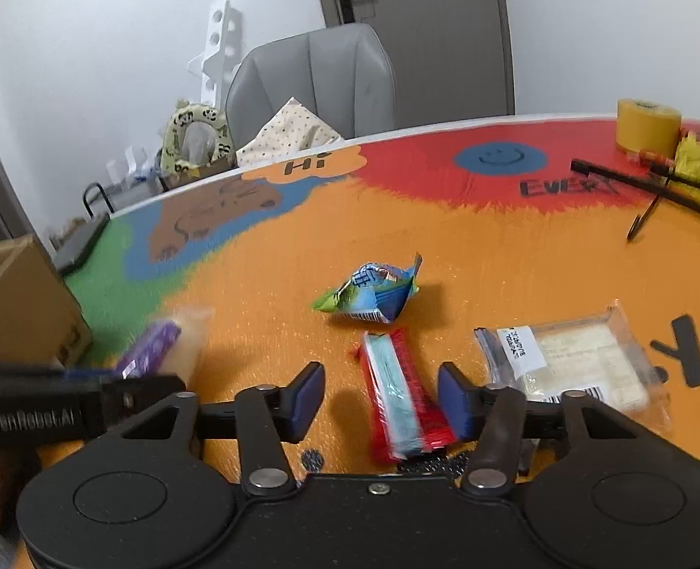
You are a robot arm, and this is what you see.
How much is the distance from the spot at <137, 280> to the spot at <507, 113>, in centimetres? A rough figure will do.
It's about 196 centimetres.
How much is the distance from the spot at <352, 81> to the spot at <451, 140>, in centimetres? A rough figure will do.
It's about 61 centimetres.
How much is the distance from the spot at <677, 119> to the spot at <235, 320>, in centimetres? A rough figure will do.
It's about 46 centimetres.
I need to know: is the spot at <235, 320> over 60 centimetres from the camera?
no
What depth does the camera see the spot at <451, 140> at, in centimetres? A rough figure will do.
39 centimetres or so.
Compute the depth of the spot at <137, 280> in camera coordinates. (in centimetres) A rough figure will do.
About 31 centimetres from the camera.
